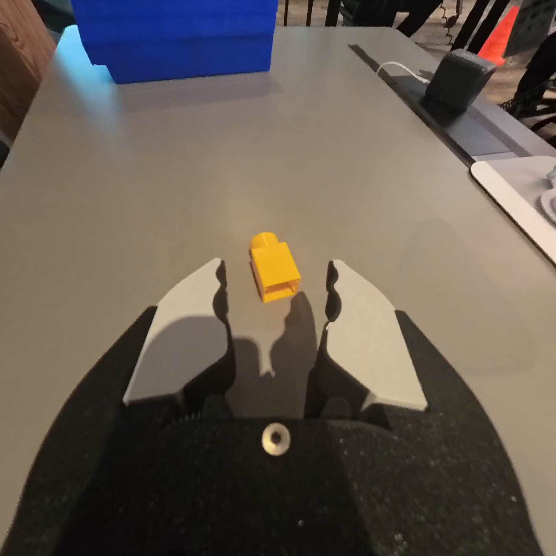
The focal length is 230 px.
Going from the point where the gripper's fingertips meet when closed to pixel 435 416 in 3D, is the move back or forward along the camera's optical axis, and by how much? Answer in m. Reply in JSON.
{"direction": "back", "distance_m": 0.086}

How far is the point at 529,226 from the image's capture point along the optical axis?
0.888 ft

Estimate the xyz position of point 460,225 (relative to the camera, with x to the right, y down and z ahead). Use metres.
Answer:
(0.212, -0.061, 0.270)

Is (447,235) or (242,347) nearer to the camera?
(242,347)

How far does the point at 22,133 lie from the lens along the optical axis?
301mm

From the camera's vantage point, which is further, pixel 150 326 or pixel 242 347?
pixel 242 347

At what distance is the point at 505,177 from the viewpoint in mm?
316

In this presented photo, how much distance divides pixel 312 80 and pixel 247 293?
0.444m

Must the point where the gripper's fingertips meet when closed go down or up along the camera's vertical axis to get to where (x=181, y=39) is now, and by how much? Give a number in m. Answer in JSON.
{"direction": "up", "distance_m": 0.353}

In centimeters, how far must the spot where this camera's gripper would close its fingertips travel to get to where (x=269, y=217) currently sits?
12.9

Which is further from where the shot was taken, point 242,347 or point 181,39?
point 181,39

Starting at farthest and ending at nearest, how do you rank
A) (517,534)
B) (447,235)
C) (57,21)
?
(57,21), (447,235), (517,534)

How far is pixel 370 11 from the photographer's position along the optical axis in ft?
5.681

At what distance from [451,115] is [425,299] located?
0.379m

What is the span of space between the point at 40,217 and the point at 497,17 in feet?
9.098

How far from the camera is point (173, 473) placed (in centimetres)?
4.4

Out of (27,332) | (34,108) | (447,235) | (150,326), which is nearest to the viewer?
(150,326)

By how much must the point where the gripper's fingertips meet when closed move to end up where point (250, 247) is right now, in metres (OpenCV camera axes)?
(-0.028, -0.022, 0.093)

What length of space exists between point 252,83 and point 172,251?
0.366 meters

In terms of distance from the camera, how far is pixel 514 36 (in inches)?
71.02

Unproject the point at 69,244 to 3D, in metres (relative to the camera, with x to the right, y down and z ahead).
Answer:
(-0.200, -0.032, 0.224)

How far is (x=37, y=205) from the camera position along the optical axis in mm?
245

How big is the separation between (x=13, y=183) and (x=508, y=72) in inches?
162.91

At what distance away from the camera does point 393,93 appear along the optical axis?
424mm

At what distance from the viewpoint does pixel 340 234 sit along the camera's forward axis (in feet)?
0.828

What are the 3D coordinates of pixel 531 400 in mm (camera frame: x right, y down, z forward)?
(196, 95, 181)

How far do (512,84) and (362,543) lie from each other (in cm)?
380.2
